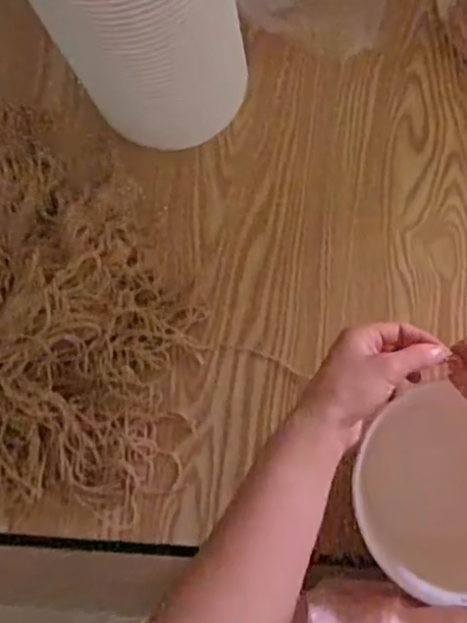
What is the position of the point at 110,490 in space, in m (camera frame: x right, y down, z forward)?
(-0.111, 0.163, 0.627)

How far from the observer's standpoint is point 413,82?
0.669 m

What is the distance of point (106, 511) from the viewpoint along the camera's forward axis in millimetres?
626

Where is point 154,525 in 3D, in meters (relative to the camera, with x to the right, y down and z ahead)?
(-0.070, 0.194, 0.622)

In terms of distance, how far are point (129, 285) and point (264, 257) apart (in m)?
0.132

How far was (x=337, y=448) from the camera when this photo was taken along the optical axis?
1.475 ft

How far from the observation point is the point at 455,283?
0.631 m

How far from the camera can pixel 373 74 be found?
67.1cm

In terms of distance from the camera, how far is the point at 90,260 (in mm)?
632

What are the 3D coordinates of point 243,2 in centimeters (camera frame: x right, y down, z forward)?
(1.1, -31.6, 66.7)

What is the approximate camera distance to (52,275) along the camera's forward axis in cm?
61.9

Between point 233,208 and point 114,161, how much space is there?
131 mm

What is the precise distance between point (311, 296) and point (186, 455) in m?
0.191

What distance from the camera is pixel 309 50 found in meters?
0.681

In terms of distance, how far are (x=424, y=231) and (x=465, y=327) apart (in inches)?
4.05

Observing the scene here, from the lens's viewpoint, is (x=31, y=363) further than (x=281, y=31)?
No

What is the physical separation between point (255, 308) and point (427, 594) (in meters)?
0.294

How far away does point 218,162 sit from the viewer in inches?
26.86

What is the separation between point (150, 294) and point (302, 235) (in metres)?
0.159
